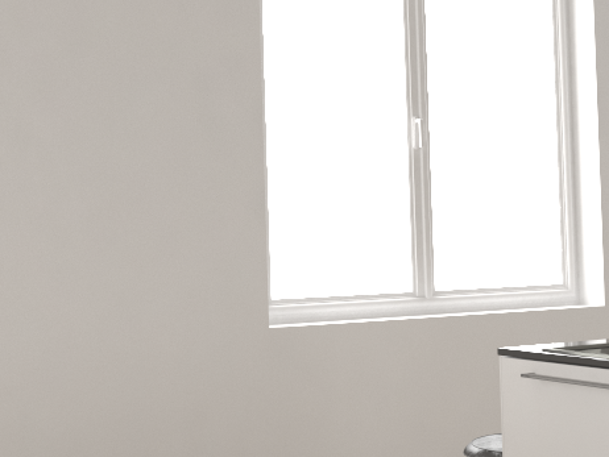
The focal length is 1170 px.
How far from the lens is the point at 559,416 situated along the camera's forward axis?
2.62 meters

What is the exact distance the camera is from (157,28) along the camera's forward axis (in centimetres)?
452

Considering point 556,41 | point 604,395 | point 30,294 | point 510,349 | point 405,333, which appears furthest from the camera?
point 556,41

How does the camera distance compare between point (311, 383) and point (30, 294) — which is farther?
point (311, 383)

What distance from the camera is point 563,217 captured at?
221 inches

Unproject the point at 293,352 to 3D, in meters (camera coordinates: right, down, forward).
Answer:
(-0.05, 0.50, 4.74)

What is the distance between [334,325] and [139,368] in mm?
853

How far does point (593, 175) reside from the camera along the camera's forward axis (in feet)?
18.1

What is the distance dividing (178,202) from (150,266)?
274mm

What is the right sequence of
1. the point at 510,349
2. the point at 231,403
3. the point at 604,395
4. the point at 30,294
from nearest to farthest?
1. the point at 604,395
2. the point at 510,349
3. the point at 30,294
4. the point at 231,403

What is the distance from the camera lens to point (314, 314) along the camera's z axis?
16.4ft

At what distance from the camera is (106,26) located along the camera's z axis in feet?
14.5

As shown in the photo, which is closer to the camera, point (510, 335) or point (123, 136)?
point (123, 136)

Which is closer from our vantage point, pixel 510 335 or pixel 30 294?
pixel 30 294

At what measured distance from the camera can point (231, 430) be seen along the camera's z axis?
4.61 metres

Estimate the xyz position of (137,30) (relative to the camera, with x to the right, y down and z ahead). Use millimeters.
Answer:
(-641, -761, 4485)

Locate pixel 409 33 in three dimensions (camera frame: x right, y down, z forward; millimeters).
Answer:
(473, -880, 5238)

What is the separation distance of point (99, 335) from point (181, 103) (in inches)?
37.4

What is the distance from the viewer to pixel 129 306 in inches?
175

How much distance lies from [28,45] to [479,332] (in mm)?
2288

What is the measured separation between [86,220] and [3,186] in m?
0.33

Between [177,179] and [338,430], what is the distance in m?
1.24

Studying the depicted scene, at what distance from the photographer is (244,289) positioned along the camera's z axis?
4652mm
